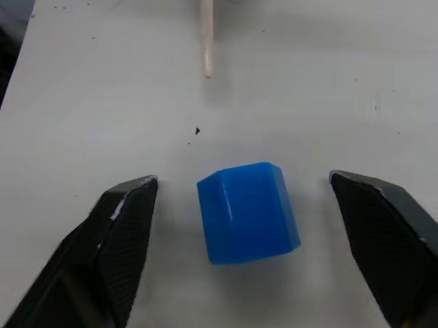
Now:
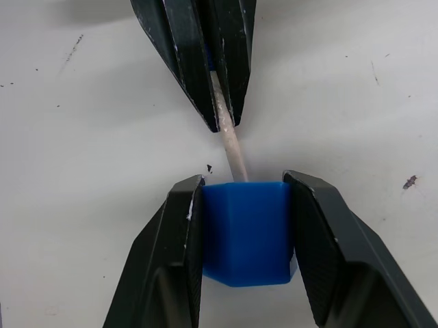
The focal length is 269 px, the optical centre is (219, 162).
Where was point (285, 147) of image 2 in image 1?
[274, 128]
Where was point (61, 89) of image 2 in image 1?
[105, 19]
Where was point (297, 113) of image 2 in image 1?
[297, 103]
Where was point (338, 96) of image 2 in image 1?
[340, 102]
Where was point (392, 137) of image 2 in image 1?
[378, 154]
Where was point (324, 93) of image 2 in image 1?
[328, 96]
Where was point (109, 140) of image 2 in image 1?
[127, 71]
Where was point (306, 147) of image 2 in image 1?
[294, 135]
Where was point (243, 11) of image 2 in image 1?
moved
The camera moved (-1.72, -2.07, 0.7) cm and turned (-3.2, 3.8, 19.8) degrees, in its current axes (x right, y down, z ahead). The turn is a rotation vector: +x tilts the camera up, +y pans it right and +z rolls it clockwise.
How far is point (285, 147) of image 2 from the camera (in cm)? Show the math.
Same point in image 1: (274, 128)
Lens distortion: small
With the camera's turn undone = (274, 128) rotated by (3.2, -3.8, -19.8) degrees = (239, 100)
Disparity in y = 100 - 147 = -47 px
Pixels from centre = 100 - 162 = -62 px
Depth = (focal length * move down - pixels from centre * move ahead) / disparity = (269 * (-2.07) - (-62) * 0.7) / (-47) = (-556.83 - (-43.4)) / (-47) = -513.43 / (-47) = 10.9 cm
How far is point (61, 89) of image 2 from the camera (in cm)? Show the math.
Same point in image 1: (105, 19)
Lens distortion: small
With the camera's turn undone = (105, 19) rotated by (3.2, -3.8, -19.8) degrees = (32, 48)
Disparity in y = 48 - 89 = -41 px
Pixels from centre = 48 - 162 = -114 px
Depth = (focal length * move down - pixels from centre * move ahead) / disparity = (269 * (-2.07) - (-114) * 0.7) / (-41) = (-556.83 - (-79.8)) / (-41) = -477.03 / (-41) = 11.6 cm
